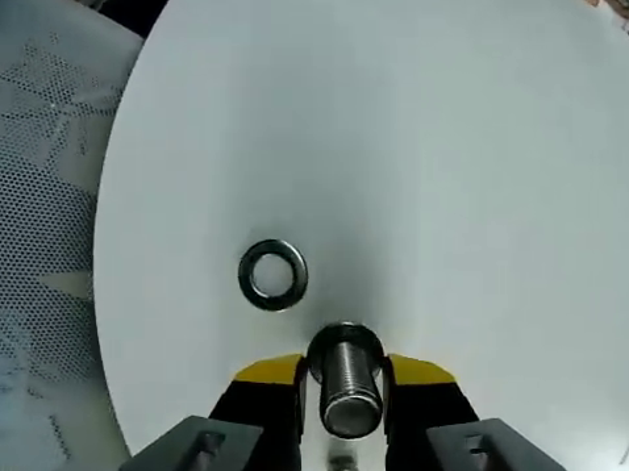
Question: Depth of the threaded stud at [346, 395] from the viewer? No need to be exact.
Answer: 72 mm.

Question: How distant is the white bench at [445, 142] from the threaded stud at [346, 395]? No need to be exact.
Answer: 142 mm.

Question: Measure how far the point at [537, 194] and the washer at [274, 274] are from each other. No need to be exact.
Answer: 172 mm.

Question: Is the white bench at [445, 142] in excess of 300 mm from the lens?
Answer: No.

